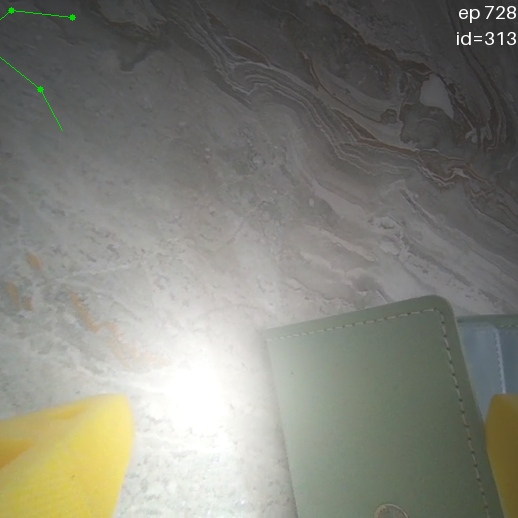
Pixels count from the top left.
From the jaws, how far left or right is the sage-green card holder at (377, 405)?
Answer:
Right 1.8 cm
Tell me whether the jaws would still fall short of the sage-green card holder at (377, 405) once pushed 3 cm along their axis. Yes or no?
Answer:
No
